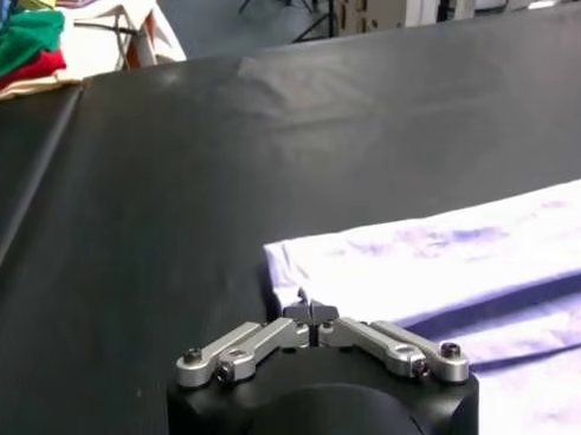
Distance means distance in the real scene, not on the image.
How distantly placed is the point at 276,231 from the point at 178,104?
242 millimetres

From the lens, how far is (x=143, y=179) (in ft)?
1.221

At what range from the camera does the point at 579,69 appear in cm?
45.2

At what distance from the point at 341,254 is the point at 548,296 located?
0.478 feet

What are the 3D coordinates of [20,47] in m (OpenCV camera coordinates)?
(-0.348, -0.219, 0.500)

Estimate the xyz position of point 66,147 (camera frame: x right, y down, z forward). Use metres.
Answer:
(-0.242, -0.076, 0.420)

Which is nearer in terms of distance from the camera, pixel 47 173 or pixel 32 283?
pixel 32 283

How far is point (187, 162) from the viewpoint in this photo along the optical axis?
385 millimetres

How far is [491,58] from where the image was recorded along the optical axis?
1.594 ft

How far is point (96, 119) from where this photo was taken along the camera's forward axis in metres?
0.455

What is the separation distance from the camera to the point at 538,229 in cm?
28.7

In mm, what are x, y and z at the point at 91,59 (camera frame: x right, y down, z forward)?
(-304, -241, 593)

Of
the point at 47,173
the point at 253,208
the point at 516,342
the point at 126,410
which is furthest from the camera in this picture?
the point at 47,173

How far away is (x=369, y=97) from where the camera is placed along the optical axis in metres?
0.441

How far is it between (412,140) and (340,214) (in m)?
0.125

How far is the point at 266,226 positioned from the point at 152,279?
0.096 m

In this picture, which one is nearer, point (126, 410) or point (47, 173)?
point (126, 410)

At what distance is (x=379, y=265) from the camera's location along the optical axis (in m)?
0.280

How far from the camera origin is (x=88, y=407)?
22.7cm

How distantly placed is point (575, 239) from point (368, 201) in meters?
0.151

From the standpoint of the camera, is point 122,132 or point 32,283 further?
point 122,132

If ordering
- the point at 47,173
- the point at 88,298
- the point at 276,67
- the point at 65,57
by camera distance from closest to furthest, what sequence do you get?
the point at 88,298, the point at 47,173, the point at 276,67, the point at 65,57

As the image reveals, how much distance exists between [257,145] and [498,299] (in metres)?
0.254
